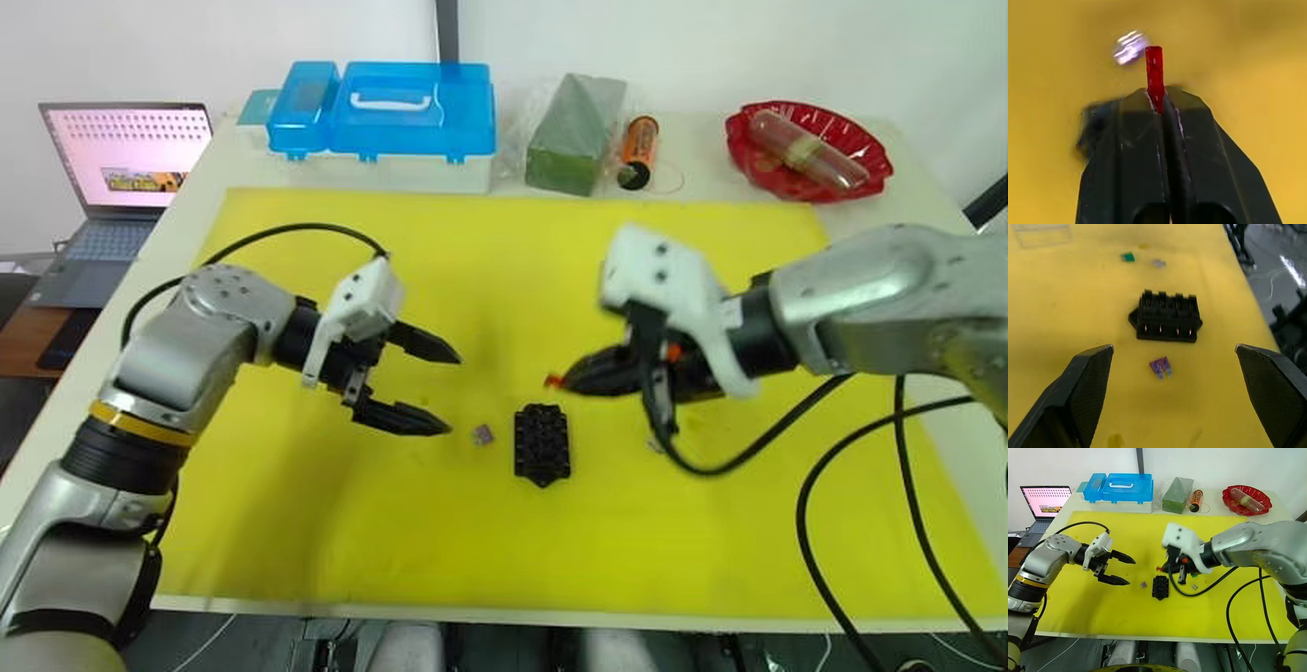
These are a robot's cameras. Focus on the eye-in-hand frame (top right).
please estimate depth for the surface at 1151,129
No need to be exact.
It's roughly 3 inches from the lens.
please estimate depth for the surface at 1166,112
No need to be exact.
It's roughly 3 inches from the lens.
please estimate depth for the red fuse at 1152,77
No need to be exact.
It's roughly 4 inches from the lens.
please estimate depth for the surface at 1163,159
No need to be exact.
It's roughly 3 inches from the lens.
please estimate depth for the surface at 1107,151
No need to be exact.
It's roughly 3 inches from the lens.
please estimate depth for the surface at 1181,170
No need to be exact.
It's roughly 3 inches from the lens.
